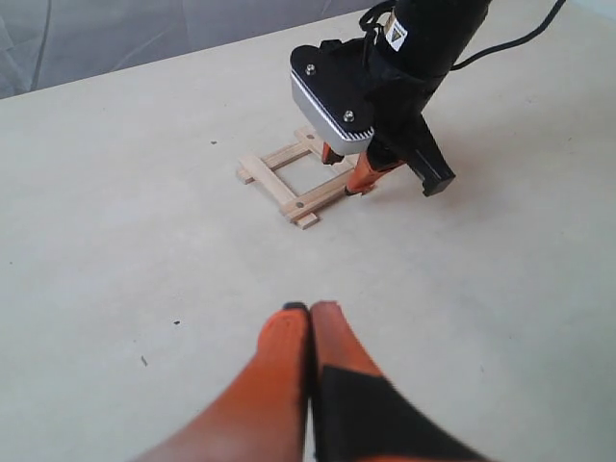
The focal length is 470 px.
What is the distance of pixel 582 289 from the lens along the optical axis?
16.13 inches

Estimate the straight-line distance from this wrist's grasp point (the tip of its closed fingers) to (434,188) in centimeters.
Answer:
23.4

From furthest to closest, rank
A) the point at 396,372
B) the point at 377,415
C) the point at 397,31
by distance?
the point at 396,372, the point at 397,31, the point at 377,415

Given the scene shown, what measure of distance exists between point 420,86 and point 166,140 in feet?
1.023

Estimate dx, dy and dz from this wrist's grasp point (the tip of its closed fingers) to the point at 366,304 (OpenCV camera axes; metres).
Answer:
(0.047, 0.046, 0.269)

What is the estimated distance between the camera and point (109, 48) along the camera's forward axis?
719mm

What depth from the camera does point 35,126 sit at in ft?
1.730

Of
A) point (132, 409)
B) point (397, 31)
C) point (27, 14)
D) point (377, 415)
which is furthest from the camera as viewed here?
point (27, 14)

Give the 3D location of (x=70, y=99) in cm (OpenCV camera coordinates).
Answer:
(-27.8, -13.0, 56.5)

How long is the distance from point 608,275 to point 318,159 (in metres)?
0.291

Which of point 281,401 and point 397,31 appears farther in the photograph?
point 397,31

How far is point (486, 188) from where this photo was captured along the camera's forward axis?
494 millimetres

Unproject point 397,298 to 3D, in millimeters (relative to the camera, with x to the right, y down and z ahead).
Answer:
(75, 74, 394)

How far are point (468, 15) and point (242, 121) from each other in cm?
32.7

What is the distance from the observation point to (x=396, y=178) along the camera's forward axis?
49.8 centimetres

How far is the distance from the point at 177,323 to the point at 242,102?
30.5 centimetres

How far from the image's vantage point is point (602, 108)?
0.608 meters

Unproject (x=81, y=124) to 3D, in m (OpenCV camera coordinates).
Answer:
(-0.252, -0.095, 0.534)

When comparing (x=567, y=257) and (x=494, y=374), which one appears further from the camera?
(x=567, y=257)

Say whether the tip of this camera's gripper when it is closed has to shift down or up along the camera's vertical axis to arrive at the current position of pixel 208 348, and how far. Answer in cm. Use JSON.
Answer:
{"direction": "down", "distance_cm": 7.2}

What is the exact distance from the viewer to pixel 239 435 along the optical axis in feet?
0.211

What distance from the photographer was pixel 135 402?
0.326m

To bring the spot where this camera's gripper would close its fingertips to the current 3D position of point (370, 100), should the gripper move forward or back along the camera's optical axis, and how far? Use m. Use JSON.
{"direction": "forward", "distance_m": 0.199}

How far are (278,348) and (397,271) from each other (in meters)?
0.335

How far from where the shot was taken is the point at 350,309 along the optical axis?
1.262 feet

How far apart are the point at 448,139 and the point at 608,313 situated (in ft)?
0.798

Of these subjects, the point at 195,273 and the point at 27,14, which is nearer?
the point at 195,273
